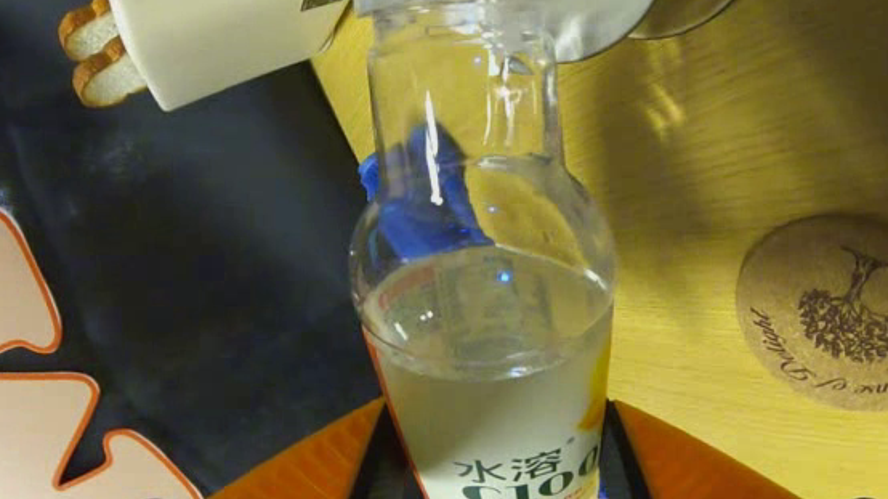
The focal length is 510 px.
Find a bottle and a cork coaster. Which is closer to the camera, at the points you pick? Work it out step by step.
Bottle: pixel (481, 244), depth ≈ 9.3 cm
Cork coaster: pixel (851, 300), depth ≈ 14.5 cm
Depths: 9.3 < 14.5
Answer: bottle
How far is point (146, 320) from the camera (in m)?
0.36
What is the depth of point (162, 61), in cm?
24.9
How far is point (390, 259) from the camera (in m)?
0.10
